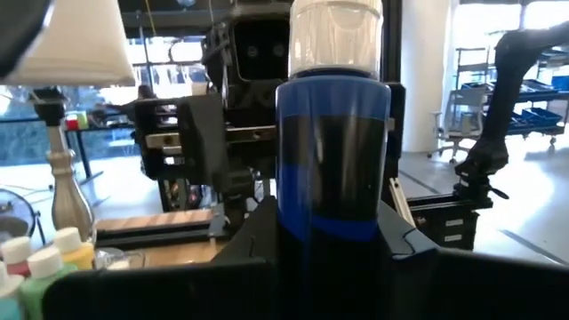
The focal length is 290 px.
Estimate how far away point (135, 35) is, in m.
4.097
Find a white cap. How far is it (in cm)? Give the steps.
Position in the image: (44, 261)
Edges: (41, 250), (49, 276)
Apparent size = sqrt((49 - 41)^2 + (276 - 250)^2) = 27 px
Physical size ≈ 2.9 cm
Distance from the camera = focal length * physical size / apparent size = 290 * 2.9 / 27 = 31.1 cm
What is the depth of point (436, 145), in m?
3.972
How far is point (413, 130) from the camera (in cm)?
397.9
